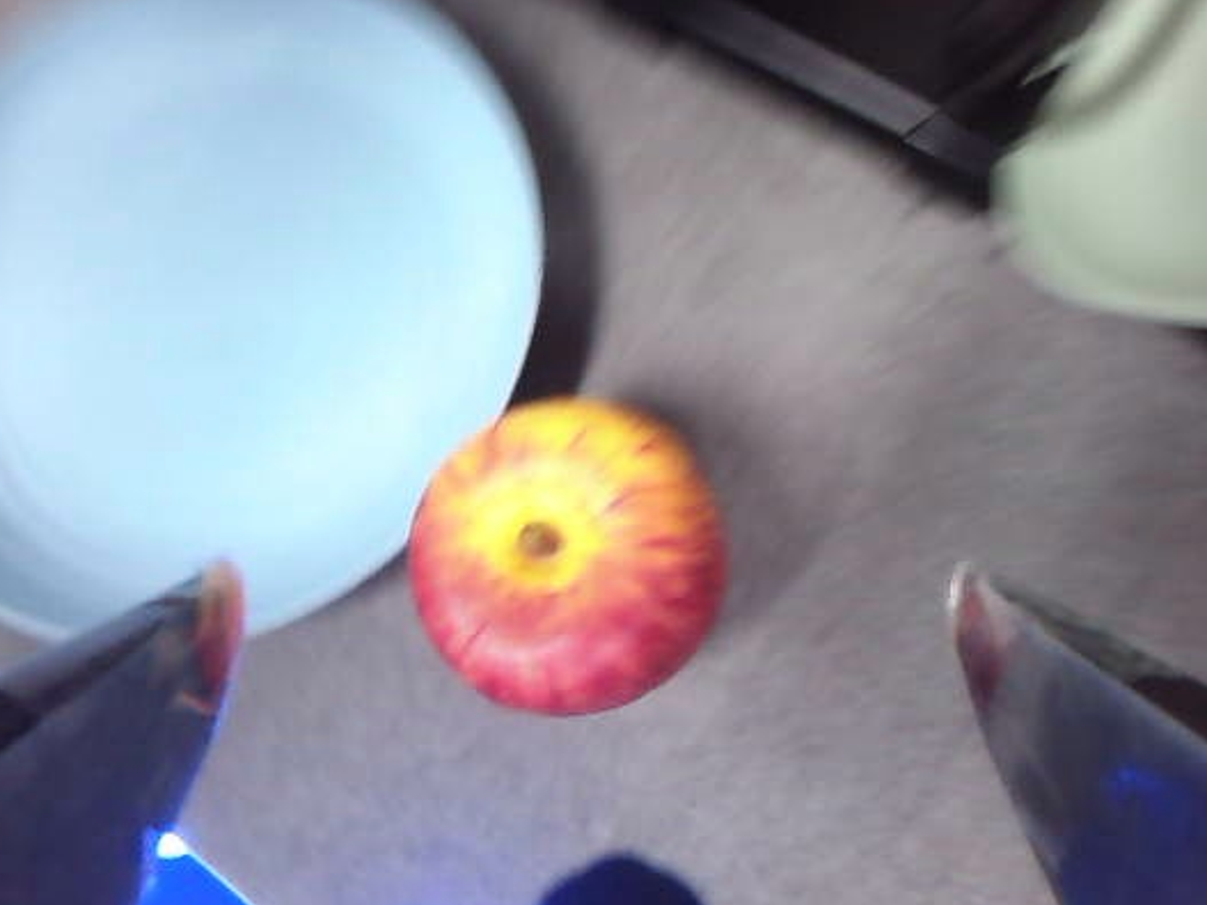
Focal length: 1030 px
1. Not the length, the width: how wide is the apple seen at (x=569, y=532)? Answer in millimeters. No need to be exact.
Roughly 65 millimeters.
